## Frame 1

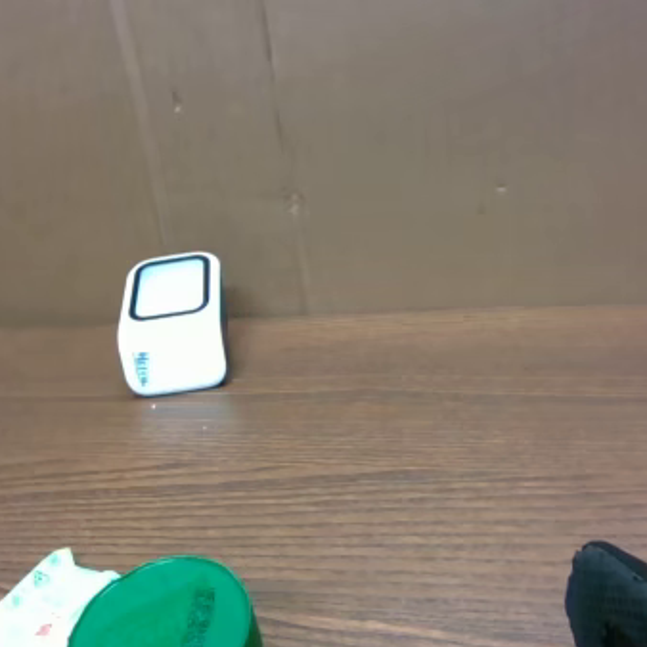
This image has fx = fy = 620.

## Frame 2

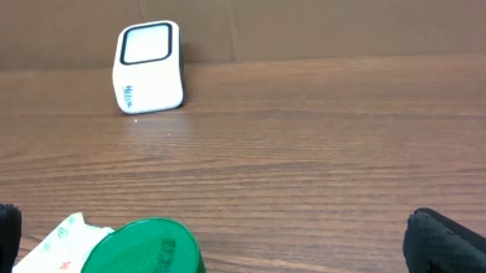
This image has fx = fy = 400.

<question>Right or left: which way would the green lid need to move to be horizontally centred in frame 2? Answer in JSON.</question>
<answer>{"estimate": "right"}</answer>
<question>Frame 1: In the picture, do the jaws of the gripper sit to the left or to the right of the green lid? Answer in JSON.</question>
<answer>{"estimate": "right"}</answer>
